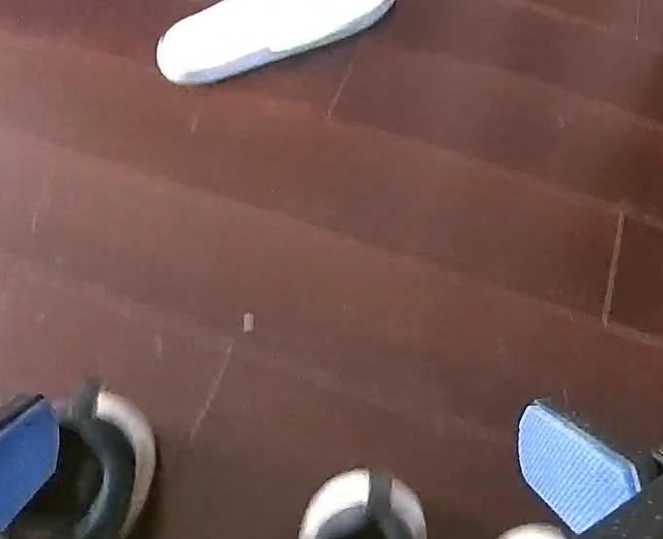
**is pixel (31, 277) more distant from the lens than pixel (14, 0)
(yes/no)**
no

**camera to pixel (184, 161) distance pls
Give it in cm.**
approx. 63.9 cm

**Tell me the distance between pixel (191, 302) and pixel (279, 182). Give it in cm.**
approx. 13.1 cm

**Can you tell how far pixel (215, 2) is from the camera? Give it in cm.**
approx. 73.0 cm

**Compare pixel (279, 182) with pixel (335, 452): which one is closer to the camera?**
pixel (335, 452)

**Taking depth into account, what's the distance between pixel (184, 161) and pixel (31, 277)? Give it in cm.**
approx. 17.1 cm

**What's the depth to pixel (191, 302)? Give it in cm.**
approx. 57.6 cm

